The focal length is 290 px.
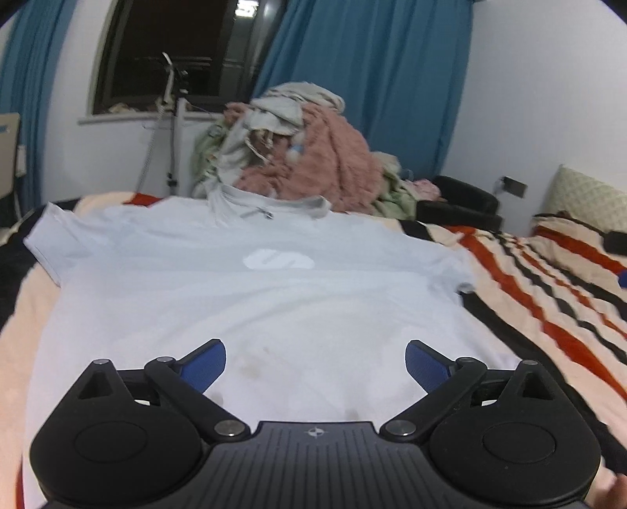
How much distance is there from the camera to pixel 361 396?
239mm

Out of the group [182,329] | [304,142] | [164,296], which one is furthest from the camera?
[304,142]

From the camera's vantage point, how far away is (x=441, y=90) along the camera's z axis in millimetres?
1666

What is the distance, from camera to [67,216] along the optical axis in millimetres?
368

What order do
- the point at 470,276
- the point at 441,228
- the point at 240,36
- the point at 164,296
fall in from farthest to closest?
the point at 240,36 → the point at 441,228 → the point at 470,276 → the point at 164,296

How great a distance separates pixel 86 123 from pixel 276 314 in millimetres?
1693

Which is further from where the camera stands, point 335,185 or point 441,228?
point 335,185

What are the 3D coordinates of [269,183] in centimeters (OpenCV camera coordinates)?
(-19.7, -37.0, 115.0)

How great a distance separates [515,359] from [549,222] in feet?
3.739

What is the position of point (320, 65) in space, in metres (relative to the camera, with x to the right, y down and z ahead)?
(0.020, -1.187, 1.365)

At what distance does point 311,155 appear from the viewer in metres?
1.068

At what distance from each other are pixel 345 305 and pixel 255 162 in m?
0.977

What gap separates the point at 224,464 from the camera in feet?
0.158

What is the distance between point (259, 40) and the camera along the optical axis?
1317 mm

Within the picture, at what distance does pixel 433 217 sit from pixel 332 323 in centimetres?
114.7

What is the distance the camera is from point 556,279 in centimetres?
73.0

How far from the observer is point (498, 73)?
1359mm

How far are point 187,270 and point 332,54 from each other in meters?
1.632

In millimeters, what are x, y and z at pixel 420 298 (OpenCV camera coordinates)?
(163, 39, 442)

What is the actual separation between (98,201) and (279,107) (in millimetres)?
903

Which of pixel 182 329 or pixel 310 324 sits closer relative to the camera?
pixel 182 329

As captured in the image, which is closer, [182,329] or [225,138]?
[182,329]

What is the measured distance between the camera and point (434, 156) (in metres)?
1.951
